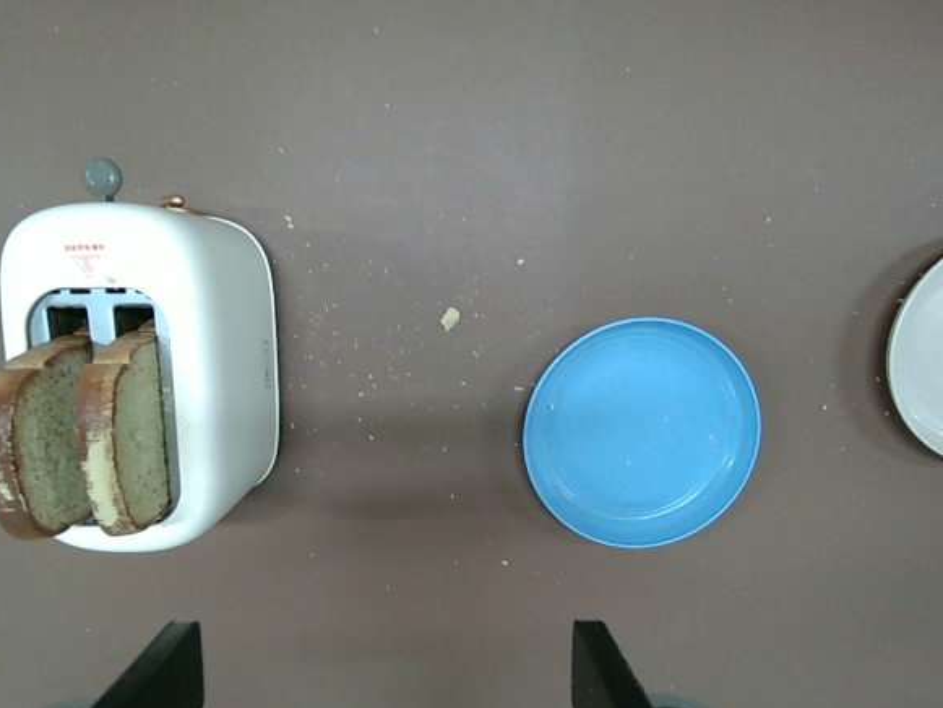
Suppose a robot drags the blue plate at (643, 431) a little to the left. Relative to the image, is that away from the centre or toward the centre? toward the centre
If I add a logo on one half, which half makes it overlap the white toaster at (213, 358), right or left? left
Would the white toaster at (213, 358) survive a crop that discards the left half of the image? no
